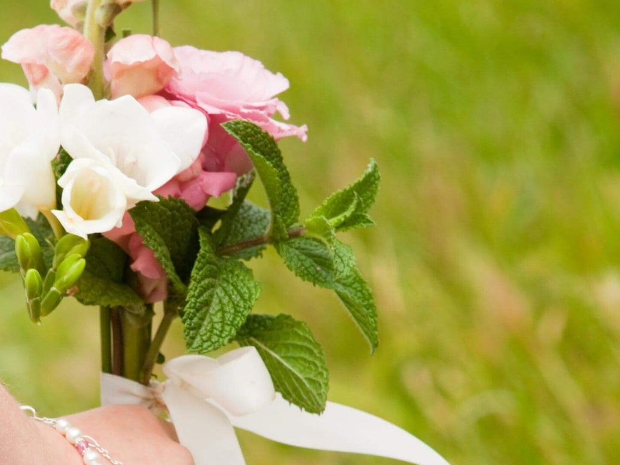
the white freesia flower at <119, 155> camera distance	50 cm
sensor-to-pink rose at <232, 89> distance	51 cm
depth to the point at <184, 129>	49 cm
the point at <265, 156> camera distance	50 cm
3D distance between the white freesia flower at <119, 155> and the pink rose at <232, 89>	4 cm
